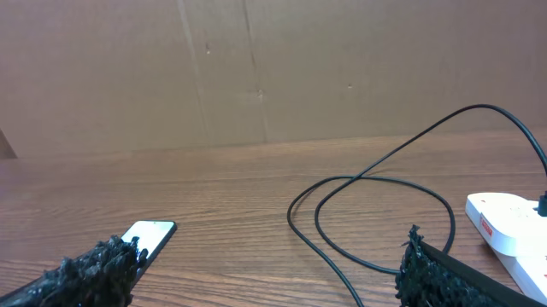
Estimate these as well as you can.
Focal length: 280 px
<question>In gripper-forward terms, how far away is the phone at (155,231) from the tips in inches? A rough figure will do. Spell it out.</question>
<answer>ten inches</answer>
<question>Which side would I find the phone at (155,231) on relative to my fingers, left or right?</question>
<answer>left</answer>
